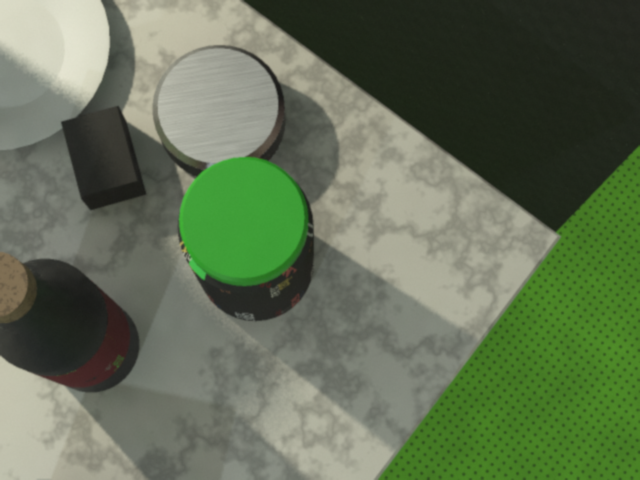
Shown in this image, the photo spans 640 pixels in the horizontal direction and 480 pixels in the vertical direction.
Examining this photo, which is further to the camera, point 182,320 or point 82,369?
point 182,320

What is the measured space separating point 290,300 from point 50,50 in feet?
0.796

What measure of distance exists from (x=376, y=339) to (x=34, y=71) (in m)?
0.290

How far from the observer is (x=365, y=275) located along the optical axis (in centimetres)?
74.4

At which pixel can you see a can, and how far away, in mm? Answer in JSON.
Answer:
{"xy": [218, 108], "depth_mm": 730}

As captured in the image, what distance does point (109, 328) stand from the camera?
627 mm

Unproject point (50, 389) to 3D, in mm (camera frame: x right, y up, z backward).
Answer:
(-171, -95, -727)

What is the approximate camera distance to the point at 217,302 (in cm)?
69.8

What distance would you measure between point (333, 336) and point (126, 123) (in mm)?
196

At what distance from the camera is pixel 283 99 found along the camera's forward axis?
735 mm

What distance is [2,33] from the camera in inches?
30.43

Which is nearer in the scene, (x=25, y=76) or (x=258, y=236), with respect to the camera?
(x=258, y=236)

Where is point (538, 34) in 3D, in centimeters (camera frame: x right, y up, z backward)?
(15.9, 15.0, -83.4)

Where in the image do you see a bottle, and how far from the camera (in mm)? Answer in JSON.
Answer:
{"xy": [63, 326], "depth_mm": 569}

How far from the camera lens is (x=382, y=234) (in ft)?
2.458

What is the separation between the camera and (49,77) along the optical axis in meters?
0.767

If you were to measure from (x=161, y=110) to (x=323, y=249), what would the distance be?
0.137 meters

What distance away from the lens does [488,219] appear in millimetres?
752

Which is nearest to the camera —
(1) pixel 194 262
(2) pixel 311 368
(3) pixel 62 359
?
(3) pixel 62 359
